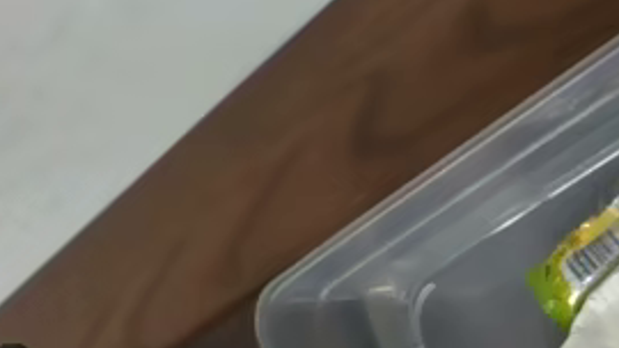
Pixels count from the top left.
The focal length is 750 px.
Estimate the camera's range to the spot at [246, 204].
0.501 meters
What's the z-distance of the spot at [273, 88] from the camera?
0.494 meters
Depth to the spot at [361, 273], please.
0.354 meters
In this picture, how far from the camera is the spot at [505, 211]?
0.371 meters
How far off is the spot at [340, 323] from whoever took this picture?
0.387 meters
